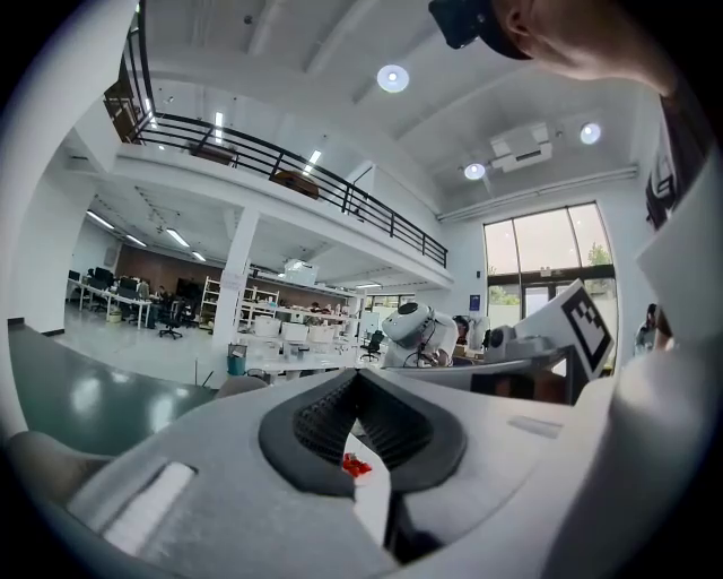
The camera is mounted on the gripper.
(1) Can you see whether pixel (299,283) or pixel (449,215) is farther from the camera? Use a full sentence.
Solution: Depth comparison of pixel (299,283) and pixel (449,215): the farther is pixel (449,215).
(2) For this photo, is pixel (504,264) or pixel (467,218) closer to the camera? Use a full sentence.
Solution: Looking at pixel (504,264) and pixel (467,218), what sits nearer the lens is pixel (504,264).
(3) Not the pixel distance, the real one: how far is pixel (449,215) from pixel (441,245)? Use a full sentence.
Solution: The segment joining pixel (449,215) and pixel (441,245) has a length of 4 ft.
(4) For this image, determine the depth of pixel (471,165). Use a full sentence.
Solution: Seen from the camera, pixel (471,165) lies at a depth of 10 ft.
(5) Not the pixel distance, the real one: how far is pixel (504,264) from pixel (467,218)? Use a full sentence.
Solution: The actual distance between pixel (504,264) and pixel (467,218) is close to 6 ft.
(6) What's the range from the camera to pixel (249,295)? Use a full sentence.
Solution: Pixel (249,295) appears at a camera distance of 19 ft.
